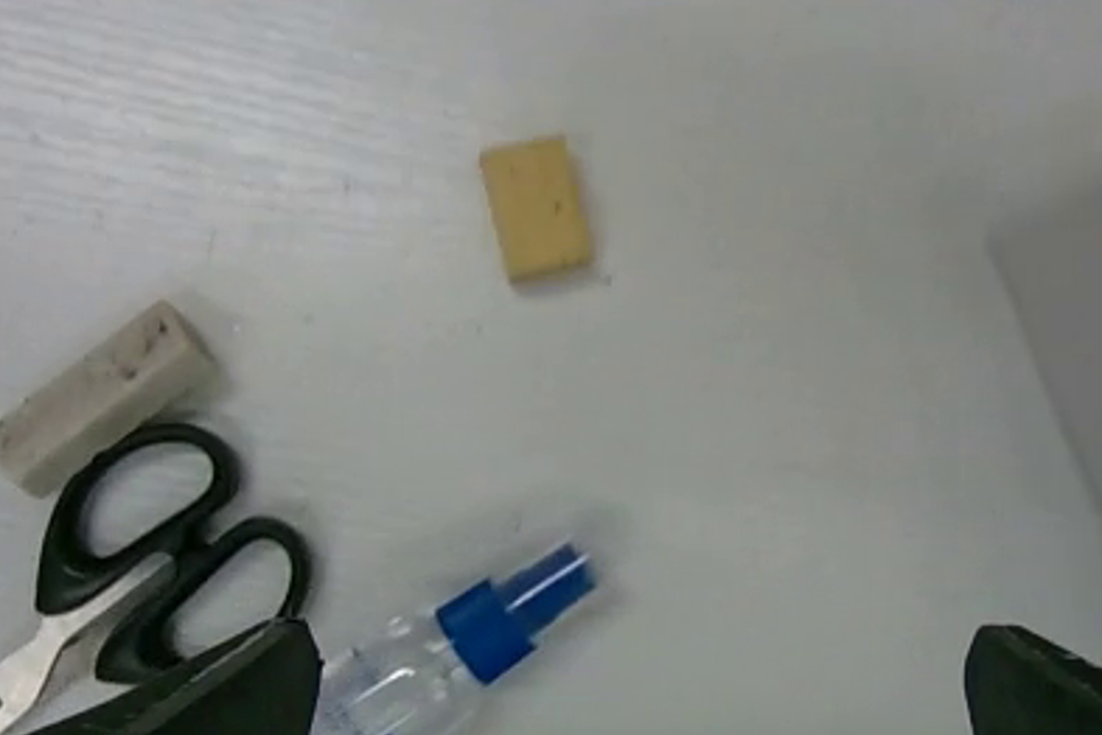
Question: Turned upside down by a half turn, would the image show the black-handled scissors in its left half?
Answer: no

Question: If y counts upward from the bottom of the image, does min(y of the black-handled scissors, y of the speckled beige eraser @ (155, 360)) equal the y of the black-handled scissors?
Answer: yes

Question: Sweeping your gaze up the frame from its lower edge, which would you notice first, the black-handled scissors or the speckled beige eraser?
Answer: the black-handled scissors

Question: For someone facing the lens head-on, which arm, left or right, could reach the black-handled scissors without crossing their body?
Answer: right

